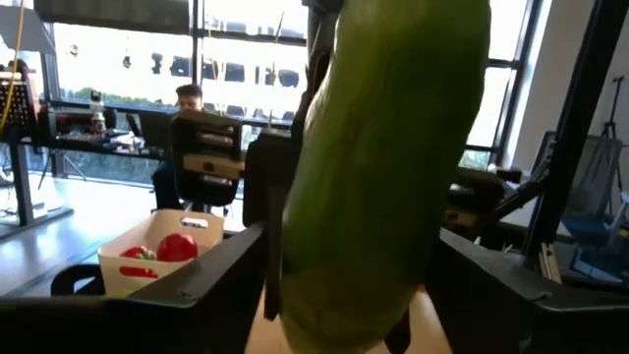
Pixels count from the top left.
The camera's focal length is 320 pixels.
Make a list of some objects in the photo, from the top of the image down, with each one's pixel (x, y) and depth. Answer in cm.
black tripod: [609, 127]; 286.8 cm
black office chair: [206, 147]; 17.2 cm
gray mesh chair: [585, 213]; 261.8 cm
black desk: [27, 218]; 249.0 cm
red tomato: [139, 252]; 48.6 cm

